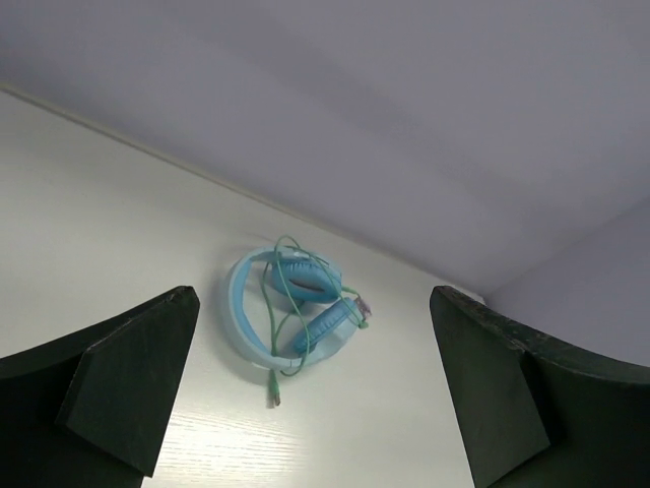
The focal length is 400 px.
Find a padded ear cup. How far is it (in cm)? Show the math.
Location: (310, 284)
Endpoints: (271, 281), (340, 281)
Size in the image = 340 - 271 = 69 px
Actual size ≈ 10.7 cm
Distance = focal length * actual size / size in the image = 400 * 10.7 / 69 = 62.0 cm
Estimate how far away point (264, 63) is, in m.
0.567
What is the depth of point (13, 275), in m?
0.433
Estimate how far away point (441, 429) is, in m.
0.673
